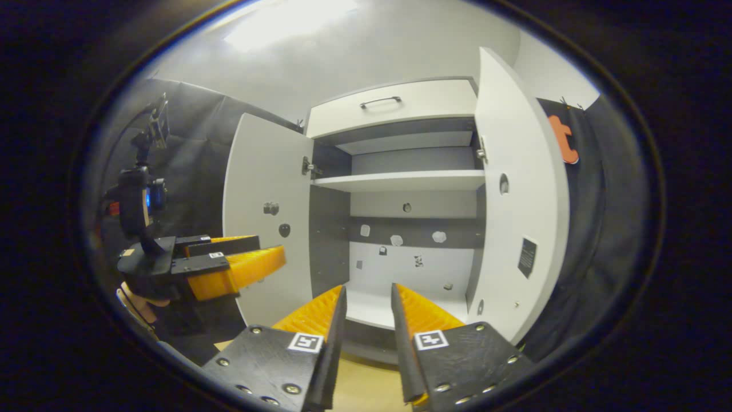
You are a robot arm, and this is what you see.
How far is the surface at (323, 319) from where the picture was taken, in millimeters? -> Roughly 90 mm.
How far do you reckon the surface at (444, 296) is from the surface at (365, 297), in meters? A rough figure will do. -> Roughly 0.32 m.
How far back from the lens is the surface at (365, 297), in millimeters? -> Roughly 679 mm.
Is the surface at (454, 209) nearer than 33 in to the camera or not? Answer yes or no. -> Yes.
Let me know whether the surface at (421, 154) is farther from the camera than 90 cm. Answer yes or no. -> No.
